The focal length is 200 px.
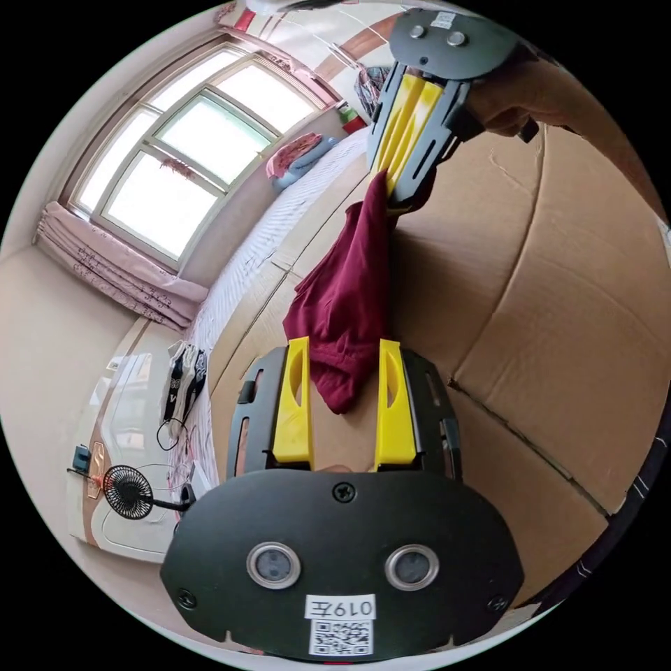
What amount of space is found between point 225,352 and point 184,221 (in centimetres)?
256.7

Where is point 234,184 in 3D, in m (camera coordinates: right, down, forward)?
(-1.380, -2.034, 1.868)

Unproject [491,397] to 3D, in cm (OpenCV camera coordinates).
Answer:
(14.6, 5.5, 15.2)

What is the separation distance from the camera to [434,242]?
0.859 ft

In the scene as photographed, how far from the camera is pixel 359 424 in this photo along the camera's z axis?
0.764 feet

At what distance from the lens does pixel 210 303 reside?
1595 millimetres

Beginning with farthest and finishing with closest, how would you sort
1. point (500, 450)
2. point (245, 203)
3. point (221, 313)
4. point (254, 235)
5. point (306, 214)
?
point (245, 203)
point (254, 235)
point (221, 313)
point (306, 214)
point (500, 450)

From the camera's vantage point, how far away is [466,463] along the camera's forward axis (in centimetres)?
14.3

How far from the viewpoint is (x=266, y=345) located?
1.571 ft

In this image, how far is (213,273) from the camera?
210.0 centimetres

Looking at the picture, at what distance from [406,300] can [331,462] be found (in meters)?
0.241

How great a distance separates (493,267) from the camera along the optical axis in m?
0.189

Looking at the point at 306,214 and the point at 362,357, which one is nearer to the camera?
the point at 362,357

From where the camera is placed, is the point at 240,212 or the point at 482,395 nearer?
the point at 482,395

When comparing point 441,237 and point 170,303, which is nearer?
point 441,237

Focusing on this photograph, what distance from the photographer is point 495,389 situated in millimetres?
152

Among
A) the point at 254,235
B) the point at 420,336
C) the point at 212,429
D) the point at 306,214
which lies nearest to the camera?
the point at 420,336

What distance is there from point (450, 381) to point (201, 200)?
10.483 ft

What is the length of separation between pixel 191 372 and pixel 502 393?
43.67 inches

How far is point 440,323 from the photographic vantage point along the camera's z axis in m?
0.214

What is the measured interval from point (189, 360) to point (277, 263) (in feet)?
2.272

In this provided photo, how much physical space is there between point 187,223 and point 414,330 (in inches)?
122.52

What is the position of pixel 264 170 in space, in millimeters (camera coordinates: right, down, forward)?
(-935, -2101, 1789)
